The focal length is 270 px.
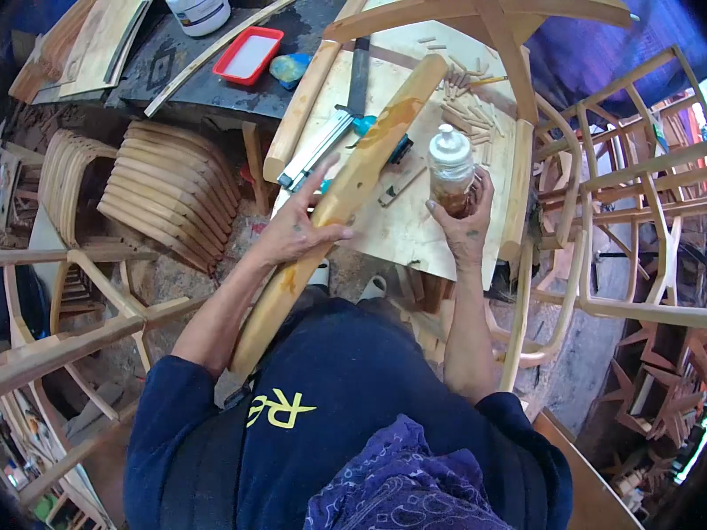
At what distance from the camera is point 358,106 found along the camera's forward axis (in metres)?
0.504

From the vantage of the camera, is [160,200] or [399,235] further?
[160,200]

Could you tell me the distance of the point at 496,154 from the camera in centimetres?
54.0

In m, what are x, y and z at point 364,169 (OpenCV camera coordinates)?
(0.016, -0.139, 0.381)

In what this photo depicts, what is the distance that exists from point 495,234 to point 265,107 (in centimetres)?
58.7

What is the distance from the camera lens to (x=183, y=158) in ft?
2.649

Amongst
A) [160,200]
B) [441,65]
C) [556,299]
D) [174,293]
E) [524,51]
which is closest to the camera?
[441,65]

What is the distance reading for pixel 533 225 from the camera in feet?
2.726

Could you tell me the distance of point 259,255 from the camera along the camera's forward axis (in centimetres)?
34.6

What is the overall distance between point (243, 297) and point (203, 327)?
73 millimetres

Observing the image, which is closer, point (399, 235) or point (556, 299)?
point (399, 235)

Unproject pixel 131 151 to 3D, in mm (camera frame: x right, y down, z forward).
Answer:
(-917, -461, 767)

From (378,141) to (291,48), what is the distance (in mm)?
419

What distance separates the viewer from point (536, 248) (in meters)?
0.844

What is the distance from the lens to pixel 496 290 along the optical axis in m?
0.862

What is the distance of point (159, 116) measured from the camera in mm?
741

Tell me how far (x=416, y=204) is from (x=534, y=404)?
1883mm

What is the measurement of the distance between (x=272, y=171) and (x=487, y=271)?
0.506m

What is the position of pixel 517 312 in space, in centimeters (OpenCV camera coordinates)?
(52.9, 15.7, 75.4)

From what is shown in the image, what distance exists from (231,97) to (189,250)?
670 millimetres

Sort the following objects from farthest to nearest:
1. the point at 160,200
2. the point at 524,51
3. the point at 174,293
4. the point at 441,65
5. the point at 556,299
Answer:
1. the point at 174,293
2. the point at 556,299
3. the point at 160,200
4. the point at 524,51
5. the point at 441,65

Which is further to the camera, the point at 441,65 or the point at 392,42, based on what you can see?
the point at 392,42

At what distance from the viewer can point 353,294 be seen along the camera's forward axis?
1349mm
